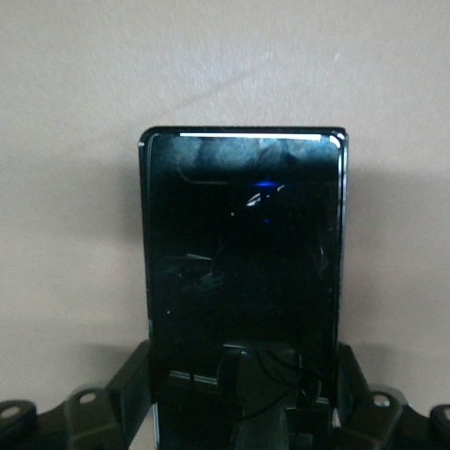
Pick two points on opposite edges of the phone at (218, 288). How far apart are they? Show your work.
Real span ≈ 6.7 cm
Edge pixels: (147, 288), (339, 288)
Span in pixels = 339 − 147 = 192 px
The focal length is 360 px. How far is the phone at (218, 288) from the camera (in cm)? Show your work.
Depth = focal length × real span / span in pixels = 360 × 6.7 / 192 = 12.6 cm
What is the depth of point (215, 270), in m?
0.124
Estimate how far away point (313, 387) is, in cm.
13.1
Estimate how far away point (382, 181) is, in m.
0.135
